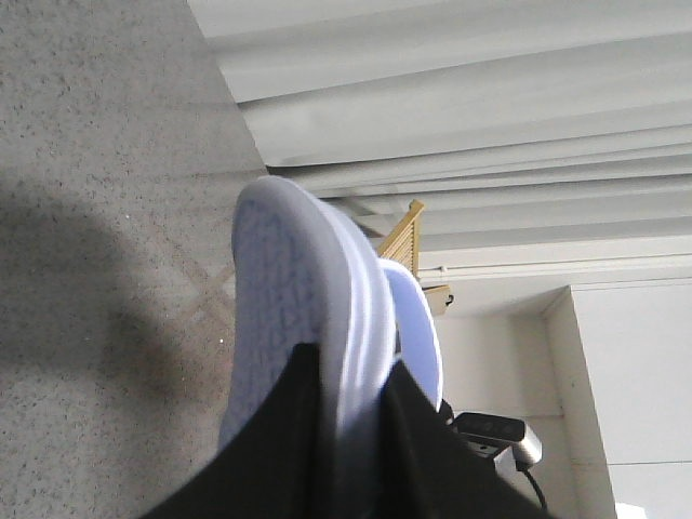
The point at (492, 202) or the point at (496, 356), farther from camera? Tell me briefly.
Probably the point at (496, 356).
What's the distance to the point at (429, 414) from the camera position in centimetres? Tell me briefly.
Depth: 8.7 centimetres.
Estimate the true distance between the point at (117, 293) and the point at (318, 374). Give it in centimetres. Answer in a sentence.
It comes to 36.1 centimetres.
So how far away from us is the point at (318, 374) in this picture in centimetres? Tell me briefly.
9.7 centimetres.
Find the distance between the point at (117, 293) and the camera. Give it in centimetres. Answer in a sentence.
The depth is 41.4 centimetres.
